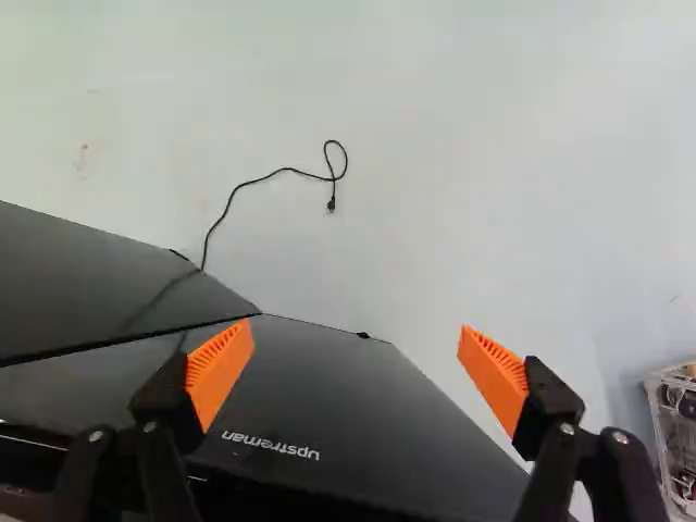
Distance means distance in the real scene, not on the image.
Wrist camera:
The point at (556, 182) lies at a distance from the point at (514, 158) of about 19 cm.
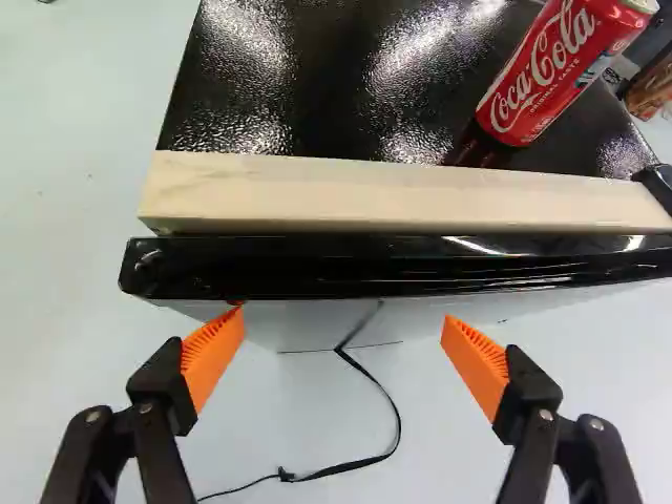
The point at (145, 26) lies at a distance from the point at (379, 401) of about 228 cm.
